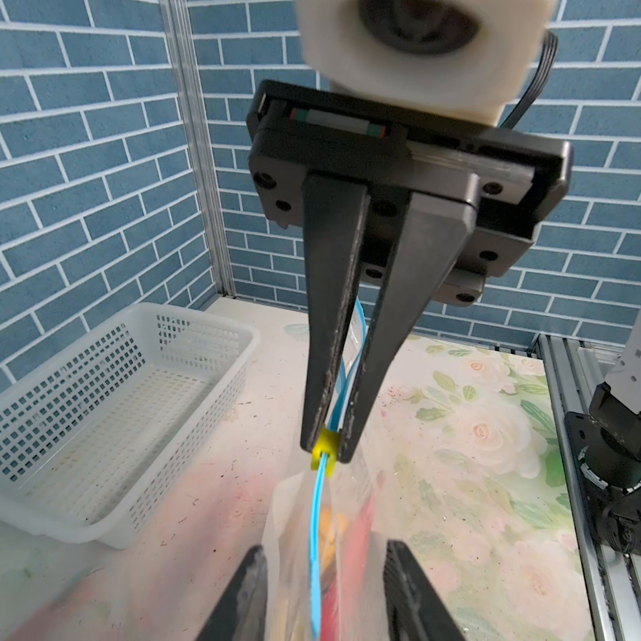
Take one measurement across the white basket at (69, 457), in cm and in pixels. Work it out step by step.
Actual span: about 35.8 cm
Edges: (10, 523), (168, 306)
Span in pixels = sqrt((168 - 10)^2 + (523 - 306)^2) = 268 px
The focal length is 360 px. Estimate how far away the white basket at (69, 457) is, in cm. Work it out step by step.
Distance from the camera = focal length * actual span / span in pixels = 360 * 35.8 / 268 = 48.1 cm
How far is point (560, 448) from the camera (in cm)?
52.7
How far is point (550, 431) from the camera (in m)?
0.548
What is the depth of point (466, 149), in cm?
10.0
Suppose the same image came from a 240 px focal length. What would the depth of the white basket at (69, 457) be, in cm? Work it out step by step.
Distance from the camera = focal length * actual span / span in pixels = 240 * 35.8 / 268 = 32.1 cm
